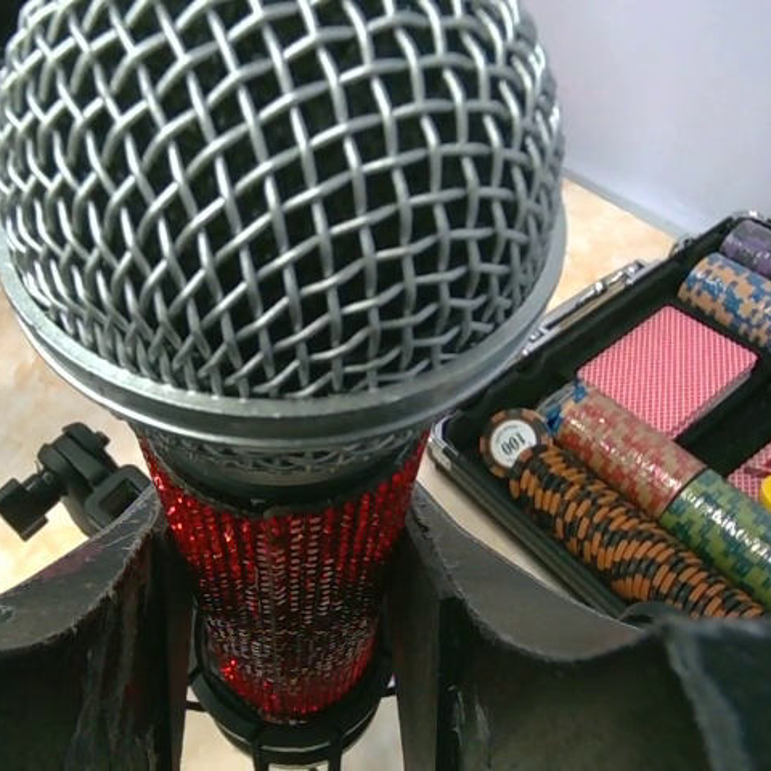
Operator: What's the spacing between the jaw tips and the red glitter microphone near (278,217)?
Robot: 3.8 in.
